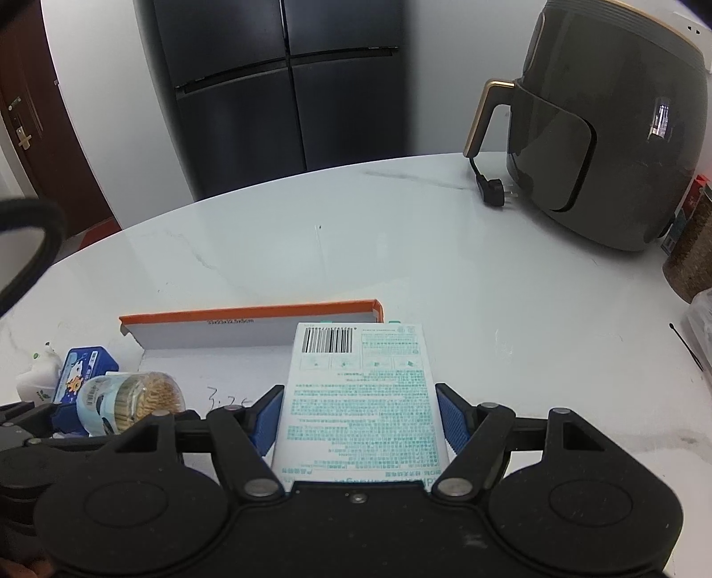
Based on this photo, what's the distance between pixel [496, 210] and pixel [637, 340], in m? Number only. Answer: 0.23
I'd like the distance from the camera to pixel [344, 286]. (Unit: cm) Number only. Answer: 31
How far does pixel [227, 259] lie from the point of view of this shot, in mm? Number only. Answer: 350
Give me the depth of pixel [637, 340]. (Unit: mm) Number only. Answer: 250
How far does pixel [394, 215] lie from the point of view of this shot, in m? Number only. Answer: 0.38
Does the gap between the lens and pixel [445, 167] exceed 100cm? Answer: no
